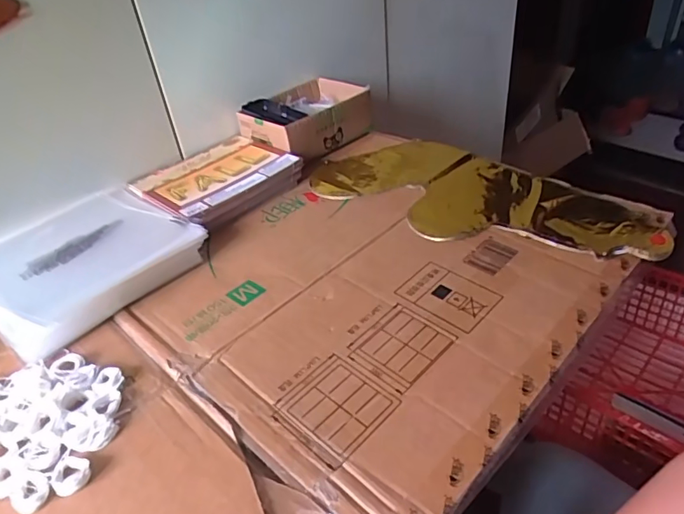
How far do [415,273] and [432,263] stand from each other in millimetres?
28

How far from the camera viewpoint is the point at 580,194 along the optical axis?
0.66 m

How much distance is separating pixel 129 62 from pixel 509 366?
633 millimetres

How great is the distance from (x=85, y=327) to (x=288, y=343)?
227mm

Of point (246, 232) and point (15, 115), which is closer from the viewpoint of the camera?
point (246, 232)

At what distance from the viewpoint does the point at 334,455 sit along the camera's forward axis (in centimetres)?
39.2

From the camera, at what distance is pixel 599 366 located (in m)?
0.93

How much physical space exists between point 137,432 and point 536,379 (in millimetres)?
340

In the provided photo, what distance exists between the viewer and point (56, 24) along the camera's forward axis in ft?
2.23

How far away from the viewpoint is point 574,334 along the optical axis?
0.48 meters

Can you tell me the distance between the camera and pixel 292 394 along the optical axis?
0.44 meters

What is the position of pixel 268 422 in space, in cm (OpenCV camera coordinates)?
(-6.1, 13.7, 42.0)

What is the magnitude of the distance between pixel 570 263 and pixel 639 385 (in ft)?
1.62

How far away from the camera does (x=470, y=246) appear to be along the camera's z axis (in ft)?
1.94

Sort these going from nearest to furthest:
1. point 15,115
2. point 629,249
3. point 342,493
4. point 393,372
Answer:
point 342,493 < point 393,372 < point 629,249 < point 15,115

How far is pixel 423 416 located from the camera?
16.34 inches

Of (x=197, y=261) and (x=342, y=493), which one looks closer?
(x=342, y=493)

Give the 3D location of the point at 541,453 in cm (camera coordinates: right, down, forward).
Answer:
(27.2, 26.9, 69.2)

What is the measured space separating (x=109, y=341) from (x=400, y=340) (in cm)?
29.6

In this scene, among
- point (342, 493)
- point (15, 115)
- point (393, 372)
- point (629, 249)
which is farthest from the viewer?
point (15, 115)

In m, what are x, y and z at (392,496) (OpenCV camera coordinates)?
(0.036, 0.172, 0.365)

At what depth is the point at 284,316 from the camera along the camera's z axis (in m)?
0.52

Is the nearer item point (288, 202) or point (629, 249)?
point (629, 249)
